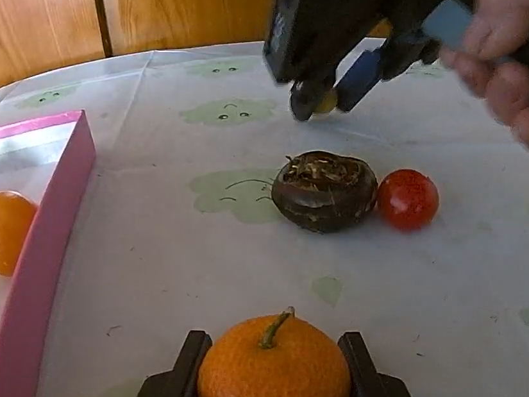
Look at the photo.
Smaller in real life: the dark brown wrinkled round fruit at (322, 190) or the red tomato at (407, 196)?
red tomato

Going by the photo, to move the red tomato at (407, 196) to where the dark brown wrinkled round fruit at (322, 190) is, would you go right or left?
left

